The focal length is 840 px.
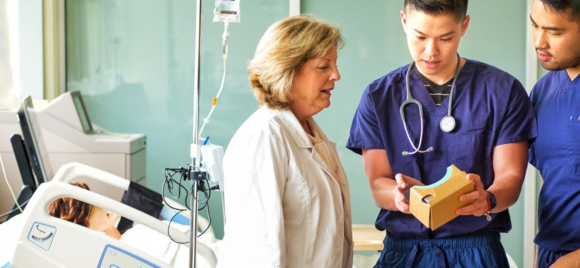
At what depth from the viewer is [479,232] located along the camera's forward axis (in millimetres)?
2068

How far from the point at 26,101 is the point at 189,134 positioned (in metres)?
1.07

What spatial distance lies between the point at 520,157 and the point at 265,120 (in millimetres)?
677

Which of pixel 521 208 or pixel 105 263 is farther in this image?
pixel 521 208

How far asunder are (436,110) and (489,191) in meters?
0.26

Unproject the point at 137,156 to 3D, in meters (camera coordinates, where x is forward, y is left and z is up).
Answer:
(3.99, 0.72, -0.11)

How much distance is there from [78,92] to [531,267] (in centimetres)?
247

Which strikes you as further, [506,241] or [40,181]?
[506,241]

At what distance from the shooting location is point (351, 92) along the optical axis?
4452 mm

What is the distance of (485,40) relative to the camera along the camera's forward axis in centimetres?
442

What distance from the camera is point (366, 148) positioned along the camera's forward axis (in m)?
2.20

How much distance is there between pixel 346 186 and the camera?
205 cm

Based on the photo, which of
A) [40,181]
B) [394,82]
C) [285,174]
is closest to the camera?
[285,174]

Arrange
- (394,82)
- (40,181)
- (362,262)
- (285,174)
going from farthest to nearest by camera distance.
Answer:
(362,262) → (40,181) → (394,82) → (285,174)

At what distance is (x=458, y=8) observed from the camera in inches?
81.2

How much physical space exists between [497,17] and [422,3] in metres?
2.49

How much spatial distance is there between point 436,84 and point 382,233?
5.39ft

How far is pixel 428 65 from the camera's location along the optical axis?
2.11 meters

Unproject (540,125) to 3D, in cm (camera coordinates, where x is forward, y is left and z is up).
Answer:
(218, -65, 2)

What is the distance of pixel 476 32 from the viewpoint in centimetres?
441

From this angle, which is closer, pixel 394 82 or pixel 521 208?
pixel 394 82

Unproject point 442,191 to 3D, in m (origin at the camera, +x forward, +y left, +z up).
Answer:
(1.79, -0.33, -0.12)

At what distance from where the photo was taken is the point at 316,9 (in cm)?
444
